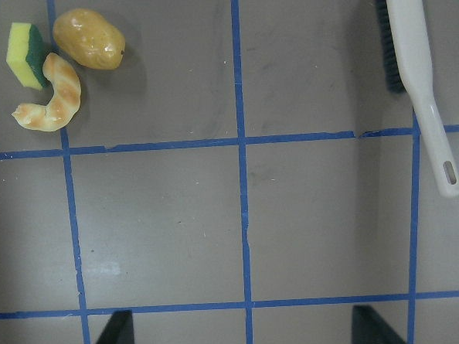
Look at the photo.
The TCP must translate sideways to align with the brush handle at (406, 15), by 0.212 metres right.
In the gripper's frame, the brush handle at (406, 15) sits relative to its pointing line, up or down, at 0.230 metres up.
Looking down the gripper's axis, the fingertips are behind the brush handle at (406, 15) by 0.284 metres.
